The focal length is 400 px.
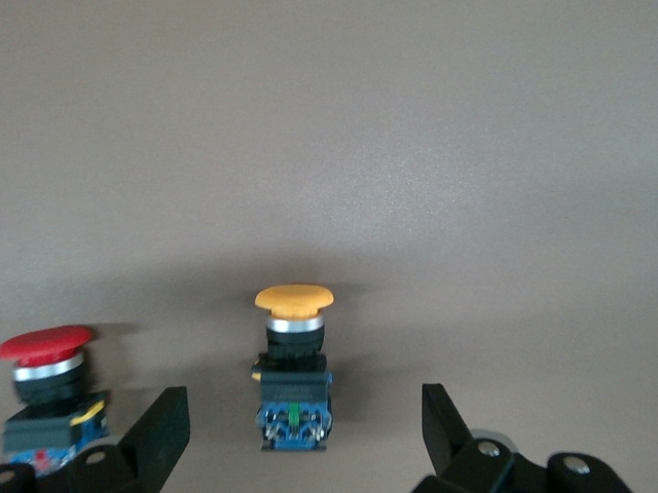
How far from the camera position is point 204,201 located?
0.22 m

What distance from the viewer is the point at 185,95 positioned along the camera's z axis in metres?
0.21

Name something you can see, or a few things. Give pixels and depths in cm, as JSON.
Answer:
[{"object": "yellow button", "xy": [295, 369], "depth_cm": 19.9}]

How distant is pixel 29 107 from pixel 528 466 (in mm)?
276

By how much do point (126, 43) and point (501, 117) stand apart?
0.681 ft

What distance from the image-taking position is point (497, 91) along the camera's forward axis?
0.713 ft

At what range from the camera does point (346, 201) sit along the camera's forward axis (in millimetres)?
218

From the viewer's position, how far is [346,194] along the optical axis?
8.58 inches

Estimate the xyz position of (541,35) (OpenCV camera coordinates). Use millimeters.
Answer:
(116, -117, 217)

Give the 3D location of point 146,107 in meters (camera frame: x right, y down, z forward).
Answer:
(-0.100, -0.076, 0.214)

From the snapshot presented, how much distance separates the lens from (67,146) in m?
0.21

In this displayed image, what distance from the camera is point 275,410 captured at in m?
0.20

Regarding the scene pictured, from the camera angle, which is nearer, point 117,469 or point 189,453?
point 117,469

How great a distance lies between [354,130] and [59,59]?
0.537 feet

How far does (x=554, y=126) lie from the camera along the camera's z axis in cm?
21.9

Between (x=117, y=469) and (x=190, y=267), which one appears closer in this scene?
(x=117, y=469)

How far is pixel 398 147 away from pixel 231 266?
11.2 centimetres
